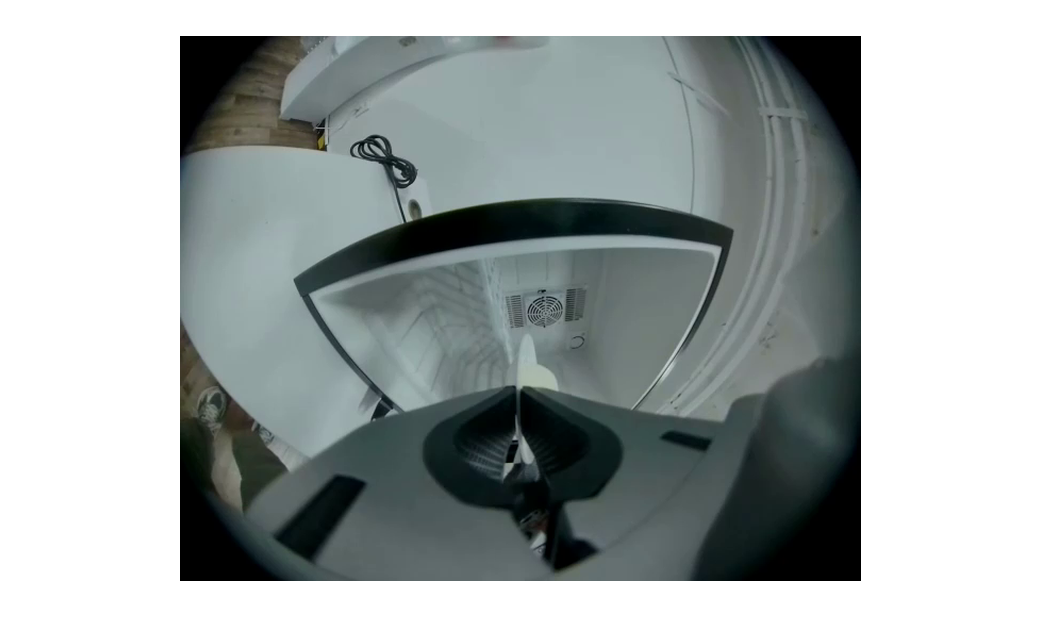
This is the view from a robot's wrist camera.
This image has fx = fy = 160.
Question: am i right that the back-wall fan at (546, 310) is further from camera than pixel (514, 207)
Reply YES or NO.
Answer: YES

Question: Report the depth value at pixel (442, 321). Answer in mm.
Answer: 349 mm

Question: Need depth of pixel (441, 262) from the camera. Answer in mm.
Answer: 88 mm

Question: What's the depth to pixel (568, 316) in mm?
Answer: 375 mm

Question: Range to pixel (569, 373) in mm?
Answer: 398 mm

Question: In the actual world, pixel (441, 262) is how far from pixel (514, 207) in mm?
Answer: 52 mm

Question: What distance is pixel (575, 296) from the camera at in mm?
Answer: 347 mm

